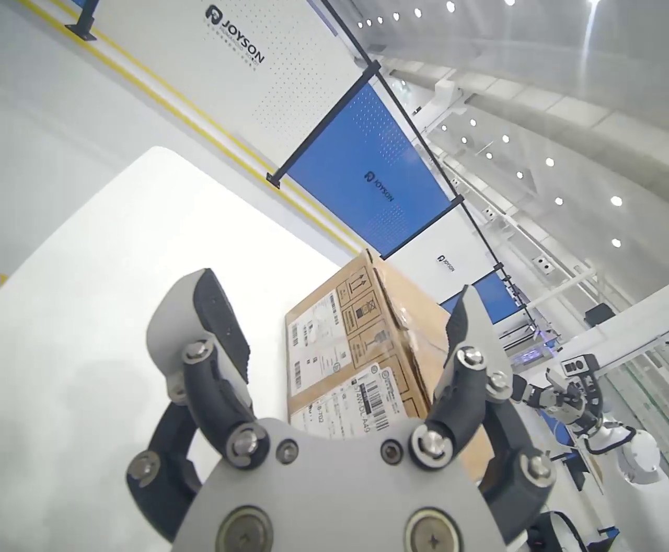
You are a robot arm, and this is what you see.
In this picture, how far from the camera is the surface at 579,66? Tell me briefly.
Close to 5.59 metres.
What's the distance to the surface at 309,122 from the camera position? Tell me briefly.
It's 1.89 metres away.
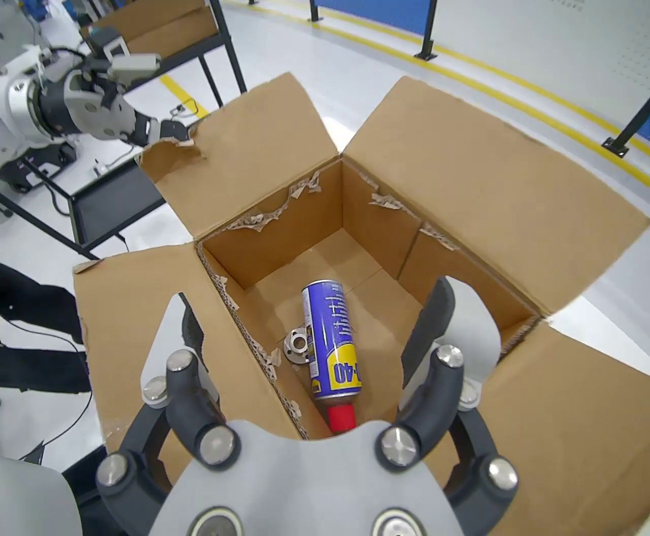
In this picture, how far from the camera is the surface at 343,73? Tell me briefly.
Close to 1.76 metres.
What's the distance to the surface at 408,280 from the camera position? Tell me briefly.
It's 0.39 metres away.
